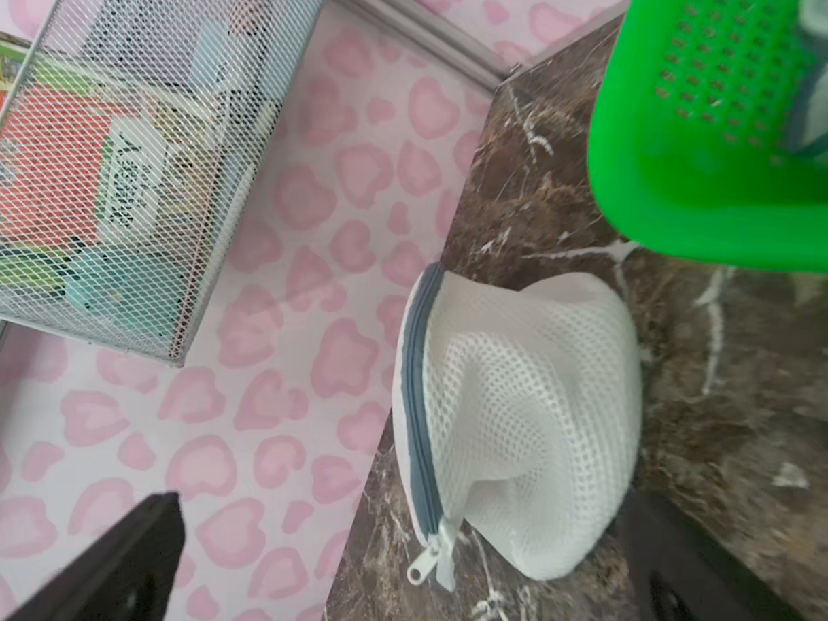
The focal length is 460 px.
Q: What's the distance between the gripper's fingertips and the green plastic basket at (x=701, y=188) in mm? A rough figure will do. Return JSON.
A: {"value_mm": 169}
